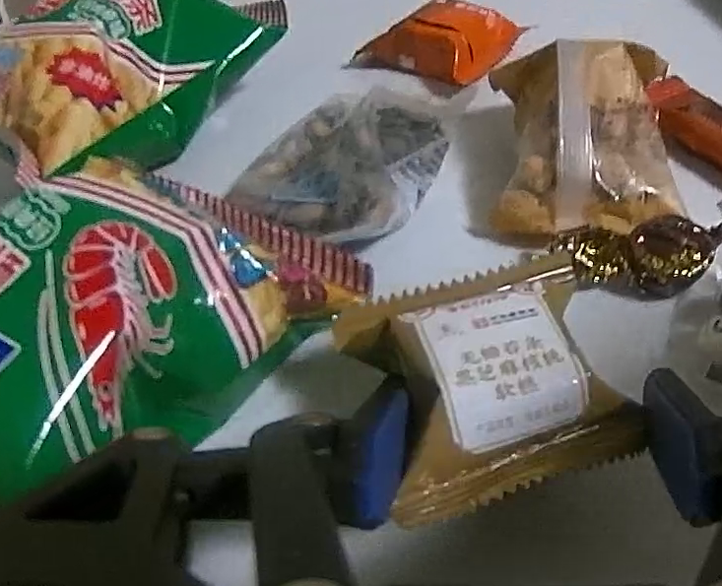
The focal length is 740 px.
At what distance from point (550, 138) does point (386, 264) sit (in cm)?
6.6

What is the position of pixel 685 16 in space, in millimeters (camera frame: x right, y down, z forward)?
(160, -140, 323)

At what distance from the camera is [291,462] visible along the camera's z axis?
96 millimetres

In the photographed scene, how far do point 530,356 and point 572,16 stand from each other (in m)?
0.253

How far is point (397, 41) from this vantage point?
0.304 m

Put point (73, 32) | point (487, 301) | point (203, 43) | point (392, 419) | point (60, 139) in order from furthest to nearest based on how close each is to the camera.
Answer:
point (203, 43)
point (73, 32)
point (60, 139)
point (487, 301)
point (392, 419)

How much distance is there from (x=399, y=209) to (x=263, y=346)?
0.074 metres

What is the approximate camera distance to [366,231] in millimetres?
211

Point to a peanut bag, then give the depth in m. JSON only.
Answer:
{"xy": [585, 142], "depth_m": 0.221}

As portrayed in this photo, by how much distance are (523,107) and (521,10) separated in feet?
0.417

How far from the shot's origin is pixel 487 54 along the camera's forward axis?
29.3cm

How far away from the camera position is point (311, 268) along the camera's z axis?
197mm

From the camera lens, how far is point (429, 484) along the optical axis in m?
0.133

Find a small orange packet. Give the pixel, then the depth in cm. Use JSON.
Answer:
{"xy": [445, 43], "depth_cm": 28.9}

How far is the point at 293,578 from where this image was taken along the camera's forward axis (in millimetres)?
71

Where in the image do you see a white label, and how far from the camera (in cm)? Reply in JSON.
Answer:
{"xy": [504, 393], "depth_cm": 13.7}

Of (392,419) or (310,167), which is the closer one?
(392,419)

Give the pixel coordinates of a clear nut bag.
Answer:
(342, 166)

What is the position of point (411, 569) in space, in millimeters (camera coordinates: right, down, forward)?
(9, 65, 163)

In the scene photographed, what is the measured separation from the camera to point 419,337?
0.149m
